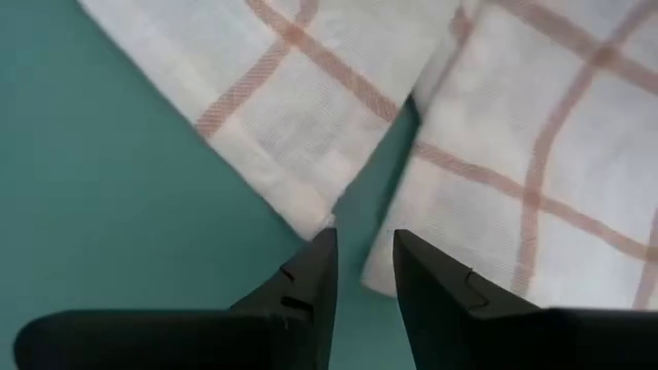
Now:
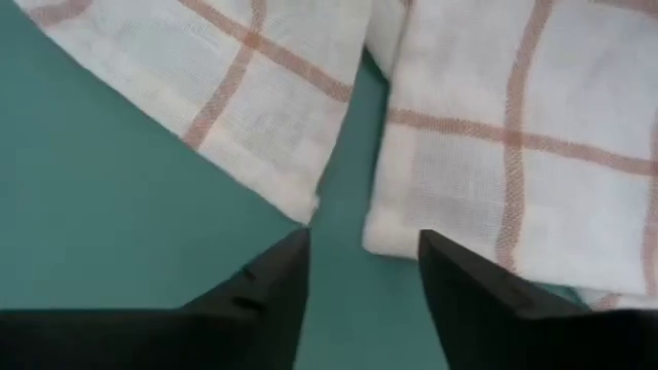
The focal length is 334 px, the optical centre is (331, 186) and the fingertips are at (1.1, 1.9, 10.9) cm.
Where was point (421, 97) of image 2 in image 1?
[451, 137]
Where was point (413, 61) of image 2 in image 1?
[452, 99]
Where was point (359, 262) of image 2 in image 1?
[356, 298]
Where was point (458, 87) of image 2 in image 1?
[488, 136]
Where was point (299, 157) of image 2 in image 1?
[323, 170]
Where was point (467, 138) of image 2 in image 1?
[489, 188]
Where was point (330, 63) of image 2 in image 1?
[381, 77]
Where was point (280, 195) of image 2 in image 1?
[291, 207]
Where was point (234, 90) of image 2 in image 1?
[262, 83]
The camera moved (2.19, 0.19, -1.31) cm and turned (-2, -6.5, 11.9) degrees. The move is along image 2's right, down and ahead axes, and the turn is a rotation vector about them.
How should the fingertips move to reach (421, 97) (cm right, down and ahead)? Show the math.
Match in image 1: (451, 137)
Lens distortion: small
Without the rotation = (451, 137) rotated by (2, 6.5, -11.9) degrees = (482, 93)
Shift in x = 482 - 421 = 61 px
Pixels from centre = 482 - 331 = 151 px
Depth = (focal length · move right - pixels from centre · move ahead) / shift = (334 · 2.19 - 151 · (-1.31)) / 61 = (731.46 - (-197.81)) / 61 = 929.27 / 61 = 15.2 cm
Right of the camera = (x - centre x) · depth / focal length = (421 - 331) · 15.2 / 334 = 4.1 cm
Down from the camera = (y - centre y) · depth / focal length = (97 - 186) · 15.2 / 334 = -4.1 cm
Offset = (right, down, depth) - fingertips = (4.1, -4.1, 15.2) - (1.1, 1.9, 10.9) = (3.0, -6.0, 4.3) cm
Would the fingertips close on that exact spot? no
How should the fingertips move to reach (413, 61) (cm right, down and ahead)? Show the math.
Match in image 1: (452, 99)
Lens distortion: small
Without the rotation = (452, 99) rotated by (2, 6.5, -11.9) degrees = (475, 54)
Shift in x = 475 - 413 = 62 px
Pixels from centre = 475 - 331 = 144 px
Depth = (focal length · move right - pixels from centre · move ahead) / shift = (334 · 2.19 - 144 · (-1.31)) / 62 = (731.46 - (-188.64)) / 62 = 920.1 / 62 = 14.8 cm
Right of the camera = (x - centre x) · depth / focal length = (413 - 331) · 14.8 / 334 = 3.6 cm
Down from the camera = (y - centre y) · depth / focal length = (61 - 186) · 14.8 / 334 = -5.5 cm
Offset = (right, down, depth) - fingertips = (3.6, -5.5, 14.8) - (1.1, 1.9, 10.9) = (2.5, -7.4, 3.9) cm
Would the fingertips close on that exact spot? no
